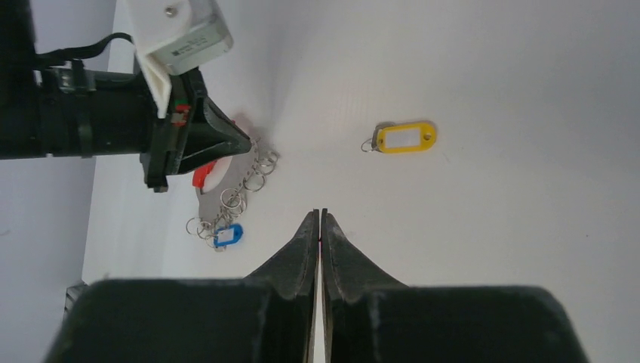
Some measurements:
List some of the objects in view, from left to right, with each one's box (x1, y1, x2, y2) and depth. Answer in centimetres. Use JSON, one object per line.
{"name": "blue key tag", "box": [213, 224, 243, 247], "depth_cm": 38.4}
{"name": "yellow key tag", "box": [375, 122, 436, 154], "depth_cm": 26.0}

